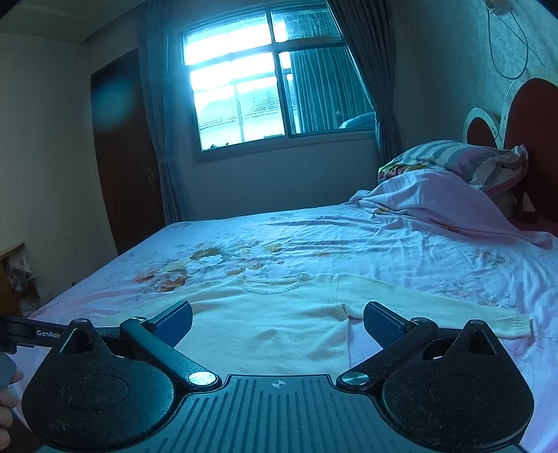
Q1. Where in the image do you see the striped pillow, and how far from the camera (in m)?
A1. (450, 156), 0.9 m

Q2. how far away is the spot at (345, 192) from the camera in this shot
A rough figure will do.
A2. 2.1 m

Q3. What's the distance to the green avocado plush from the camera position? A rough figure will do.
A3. Not in view

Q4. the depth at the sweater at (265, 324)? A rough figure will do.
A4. 0.5 m

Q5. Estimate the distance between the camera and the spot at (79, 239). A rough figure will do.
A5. 2.1 m

